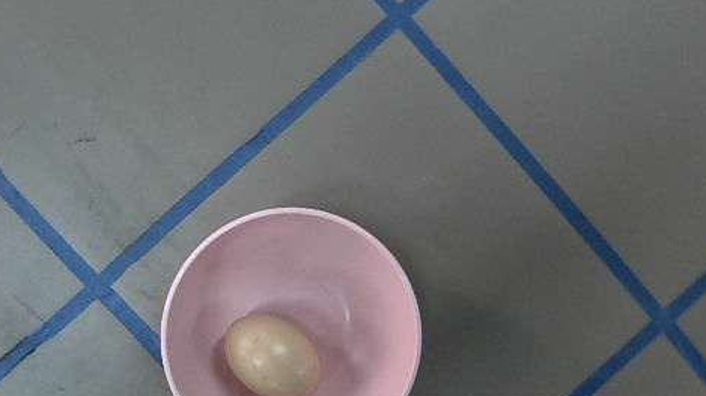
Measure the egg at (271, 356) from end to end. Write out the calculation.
Actual size ≈ 5.5 cm
Opposite edges: (237, 322), (310, 395)
Size in pixels = sqrt((310 - 237)^2 + (395 - 322)^2) = 103 px
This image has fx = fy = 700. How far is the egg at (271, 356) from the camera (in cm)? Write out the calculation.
Distance = focal length * actual size / size in pixels = 700 * 5.5 / 103 = 37.4 cm
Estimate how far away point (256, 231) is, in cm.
36.4
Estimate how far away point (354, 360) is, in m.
0.39
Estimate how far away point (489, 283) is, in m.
0.40
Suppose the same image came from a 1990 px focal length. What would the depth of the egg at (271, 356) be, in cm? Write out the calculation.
Distance = focal length * actual size / size in pixels = 1990 * 5.5 / 103 = 106.3 cm
